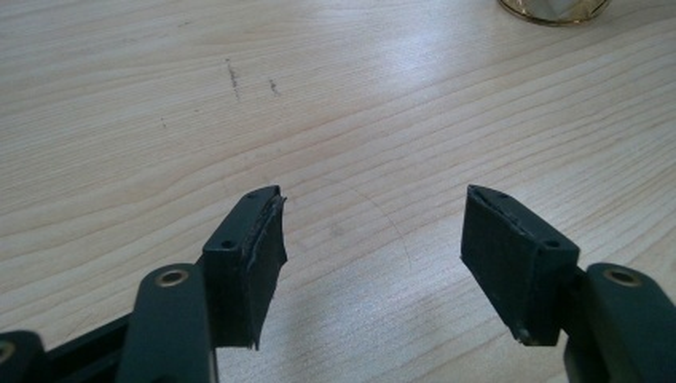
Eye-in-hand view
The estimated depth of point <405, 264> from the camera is 14 cm.
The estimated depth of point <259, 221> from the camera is 8 cm.
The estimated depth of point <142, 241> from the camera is 15 cm.
